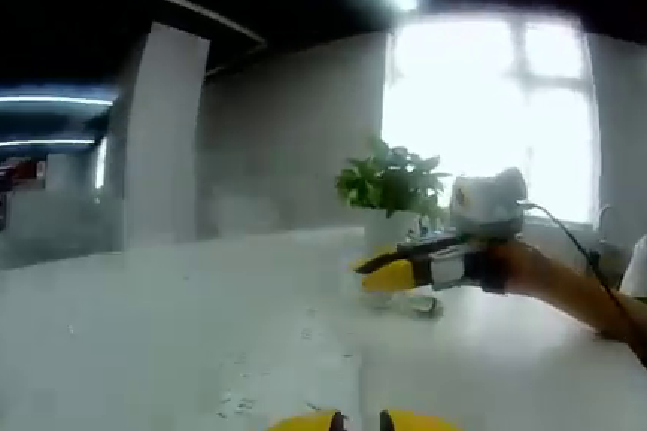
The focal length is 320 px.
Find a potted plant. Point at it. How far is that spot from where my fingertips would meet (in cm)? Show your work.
Where the fingertips would meet: at (346, 385), depth ≈ 12.4 cm
Potted plant: at (395, 184), depth ≈ 92.6 cm
Ahead = object depth - fingertip depth = 92.6 - 12.4 = 80.2 cm
Right of the fingertips ≈ 13.0 cm
Down from the fingertips ≈ -28.7 cm
Distance = √(ahead² + right² + down²) = √(80.2² + 13.0² + (-28.7)²) = 86.2 cm
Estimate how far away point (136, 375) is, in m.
0.198
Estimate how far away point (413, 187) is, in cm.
93.2
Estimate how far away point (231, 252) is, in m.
0.764
